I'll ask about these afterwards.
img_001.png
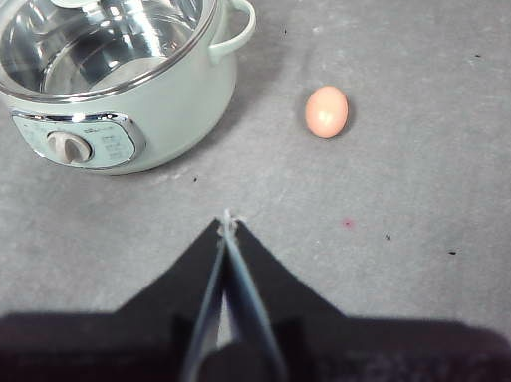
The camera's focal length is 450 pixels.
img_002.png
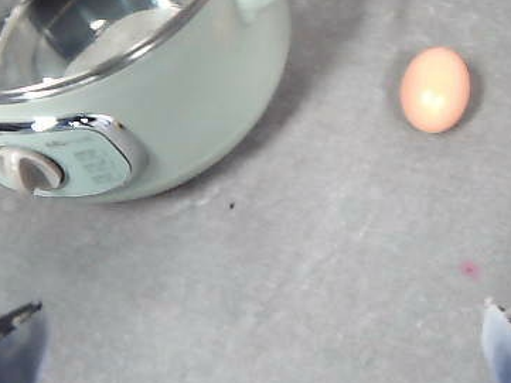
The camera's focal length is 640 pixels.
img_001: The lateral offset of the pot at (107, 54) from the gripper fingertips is 15cm to the left.
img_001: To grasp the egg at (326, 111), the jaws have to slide right.
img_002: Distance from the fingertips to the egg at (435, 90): 29cm.
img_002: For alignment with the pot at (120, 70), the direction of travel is left.
